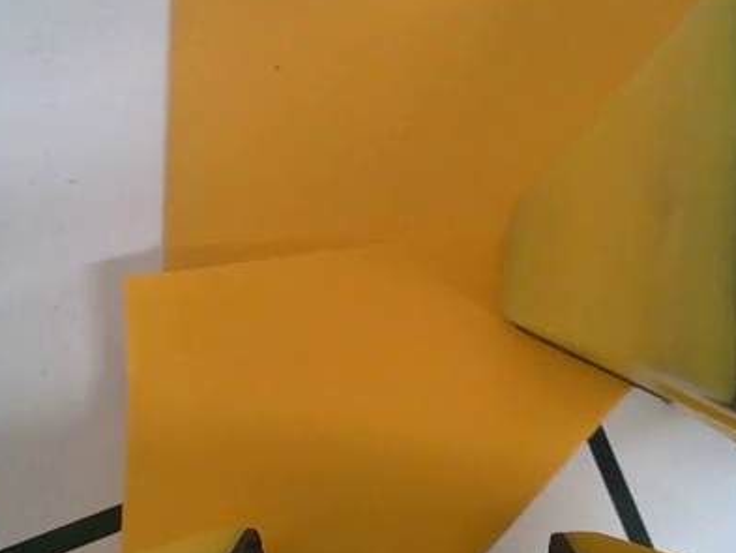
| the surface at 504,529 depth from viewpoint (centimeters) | 12.2 |
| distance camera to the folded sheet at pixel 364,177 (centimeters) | 13.6 |
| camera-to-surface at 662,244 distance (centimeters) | 5.9 |
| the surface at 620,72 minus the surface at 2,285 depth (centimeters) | 2.5 |
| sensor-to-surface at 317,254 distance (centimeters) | 13.0 |
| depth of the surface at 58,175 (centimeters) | 12.9 |
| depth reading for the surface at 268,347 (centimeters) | 12.4 |
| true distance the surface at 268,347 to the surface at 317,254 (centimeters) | 1.9 |
